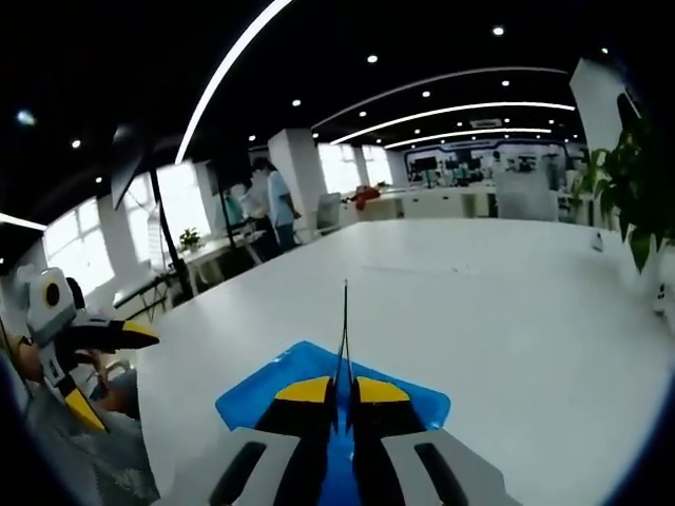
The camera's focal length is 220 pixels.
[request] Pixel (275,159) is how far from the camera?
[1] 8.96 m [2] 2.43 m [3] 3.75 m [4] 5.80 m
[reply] 3
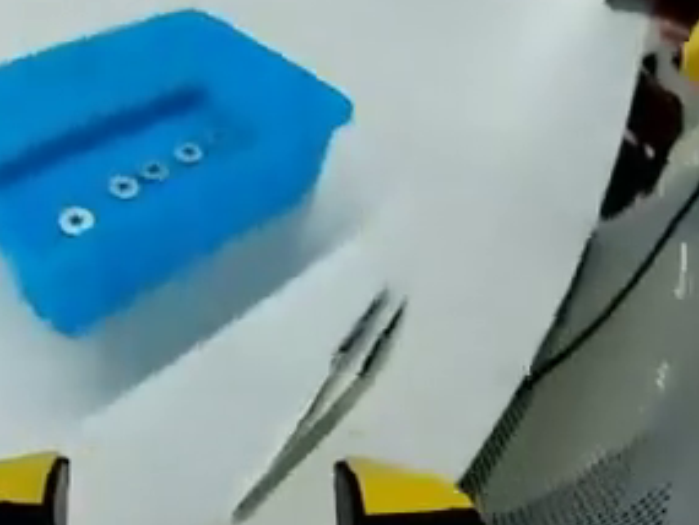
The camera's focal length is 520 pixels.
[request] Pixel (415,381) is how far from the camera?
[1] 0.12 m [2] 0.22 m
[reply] 2
